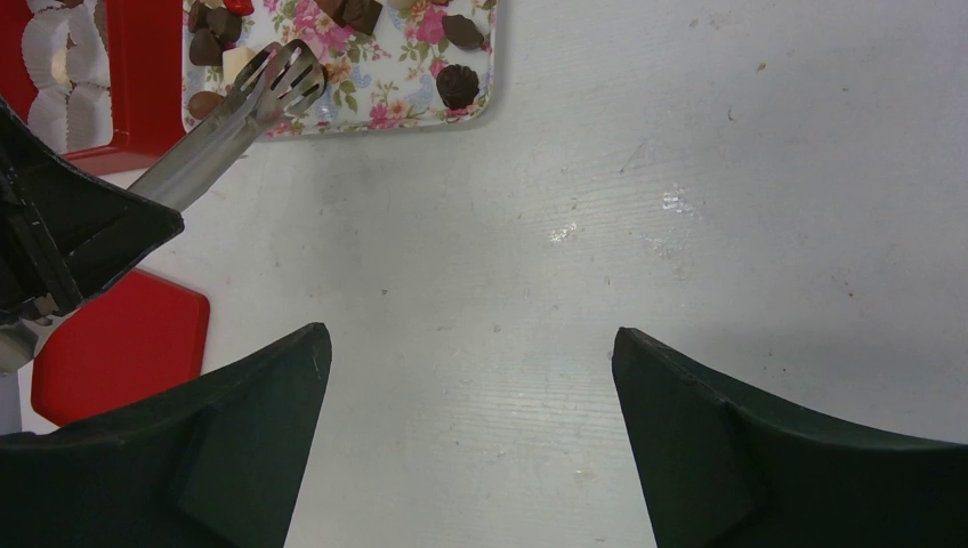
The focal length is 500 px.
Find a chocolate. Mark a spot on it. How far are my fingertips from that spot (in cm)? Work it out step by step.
Where the fingertips would meet: pixel (470, 334), depth ~ 14.9 cm
Chocolate: pixel (458, 85), depth ~ 33.1 cm
Forward = object depth - fingertip depth = 33.1 - 14.9 = 18.2 cm
Right of the fingertips ~ -1.2 cm
Down from the fingertips ~ -14.4 cm
Straight-line distance = sqrt(forward**2 + right**2 + down**2) = sqrt(18.2**2 + (-1.2)**2 + (-14.4)**2) = 23.2 cm
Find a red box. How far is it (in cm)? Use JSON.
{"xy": [152, 71], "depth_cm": 42.2}
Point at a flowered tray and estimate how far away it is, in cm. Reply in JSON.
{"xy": [385, 65], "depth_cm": 36.4}
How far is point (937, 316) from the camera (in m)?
0.244
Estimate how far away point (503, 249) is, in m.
0.336
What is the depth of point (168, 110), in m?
0.435
